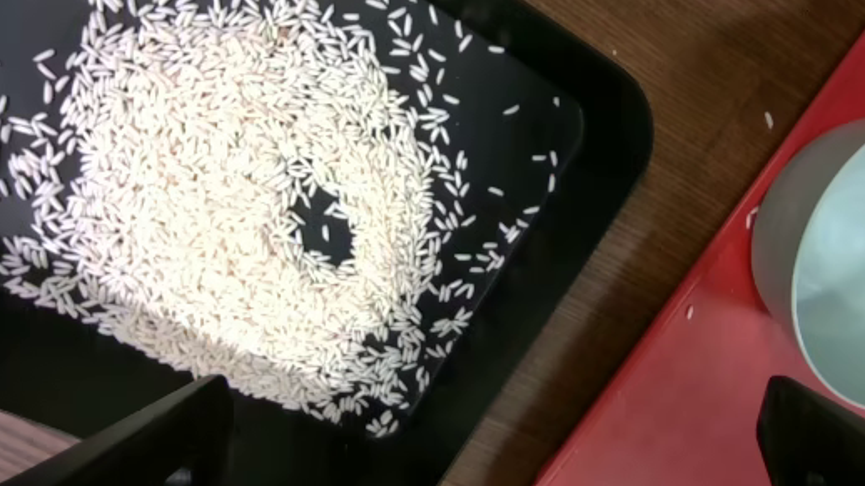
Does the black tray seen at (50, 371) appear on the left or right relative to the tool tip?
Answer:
left
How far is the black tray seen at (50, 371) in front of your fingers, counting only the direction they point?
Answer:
69 mm
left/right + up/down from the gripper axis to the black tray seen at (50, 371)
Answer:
left by 153 mm / down by 57 mm
